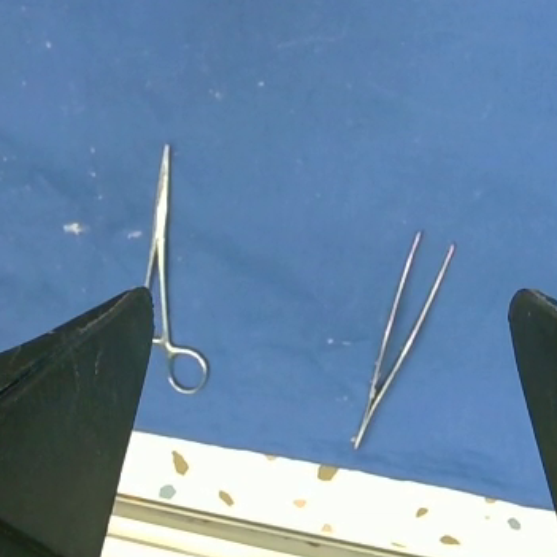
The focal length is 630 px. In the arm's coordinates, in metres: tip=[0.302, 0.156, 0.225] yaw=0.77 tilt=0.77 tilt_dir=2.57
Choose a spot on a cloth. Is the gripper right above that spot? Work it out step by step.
Cloth: at (502, 48)
Going straight down, the gripper lands at: (413, 212)
Gap right in the image ≈ 0.045 m
Gap up in the image ≈ 0.088 m
Image right, in the arm's axes = (cos(yaw), sin(yaw)) = (cos(0.77), sin(0.77)) = (0.718, 0.696)
Image up, in the arm's axes = (-sin(yaw), cos(yaw)) = (-0.696, 0.718)
Move = gap right * image right + gap up * image up = 0.045 * (0.718, 0.696) + 0.088 * (-0.696, 0.718) = (-0.029, 0.095) m
New position = tip + move = (0.302, 0.156) + (-0.029, 0.095) = (0.273, 0.251) m
Distance to move = sqrt((-0.029)^2 + 0.095^2) = 0.099 m
Lined up (within 0.02 m)? 0.099 >= 0.02, so no
